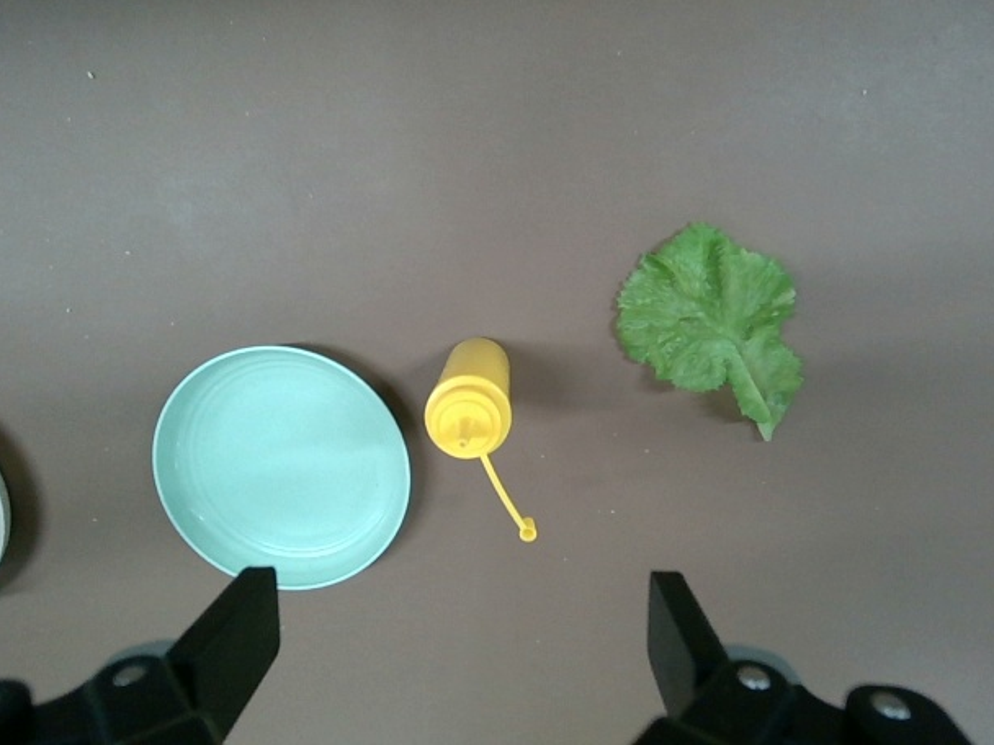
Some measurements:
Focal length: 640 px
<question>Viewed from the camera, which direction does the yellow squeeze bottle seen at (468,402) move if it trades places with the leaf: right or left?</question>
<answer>right</answer>
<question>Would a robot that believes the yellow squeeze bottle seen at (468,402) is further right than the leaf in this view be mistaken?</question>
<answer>yes</answer>
